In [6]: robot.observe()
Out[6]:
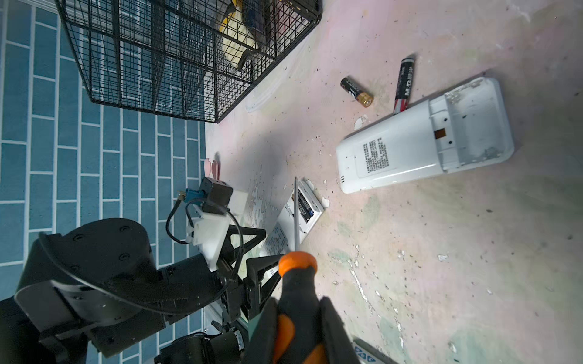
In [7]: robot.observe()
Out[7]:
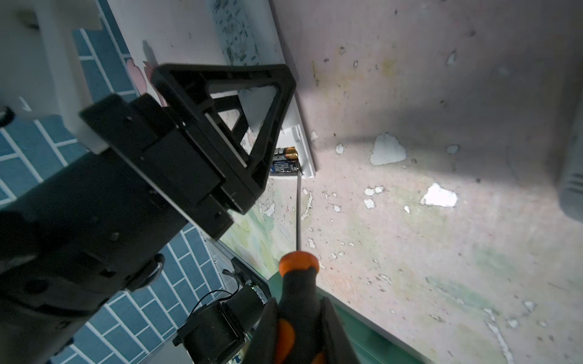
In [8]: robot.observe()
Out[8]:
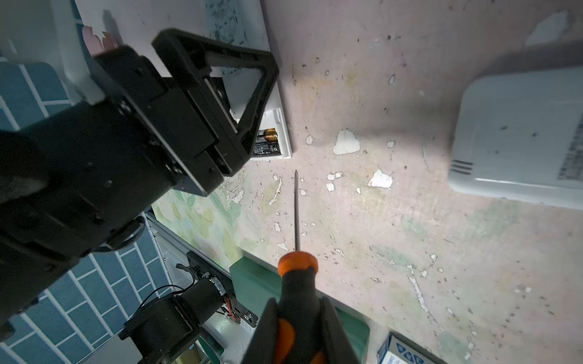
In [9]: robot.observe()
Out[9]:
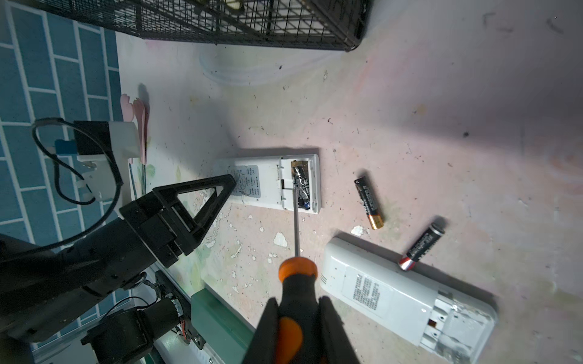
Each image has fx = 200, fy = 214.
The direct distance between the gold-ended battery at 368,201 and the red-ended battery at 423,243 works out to 4.9 cm.
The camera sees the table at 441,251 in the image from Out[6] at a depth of 16.1 cm.
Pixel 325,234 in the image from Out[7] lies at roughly 19.1 cm from the camera.
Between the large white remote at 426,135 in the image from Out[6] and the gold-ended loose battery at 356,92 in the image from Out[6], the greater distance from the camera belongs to the gold-ended loose battery.
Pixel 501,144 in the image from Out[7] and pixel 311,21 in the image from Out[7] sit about 11.0 cm from each other.
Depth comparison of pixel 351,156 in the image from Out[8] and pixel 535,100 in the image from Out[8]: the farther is pixel 351,156 in the image from Out[8].
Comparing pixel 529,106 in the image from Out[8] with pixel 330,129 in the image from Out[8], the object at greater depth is pixel 330,129 in the image from Out[8].
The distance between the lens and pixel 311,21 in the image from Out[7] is 11.8 cm.
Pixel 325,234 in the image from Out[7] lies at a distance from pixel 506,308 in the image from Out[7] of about 12.0 cm.
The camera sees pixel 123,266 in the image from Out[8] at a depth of 54.0 cm.
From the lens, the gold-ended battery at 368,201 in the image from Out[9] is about 17.4 cm away.
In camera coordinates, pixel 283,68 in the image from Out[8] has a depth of 16.0 cm.
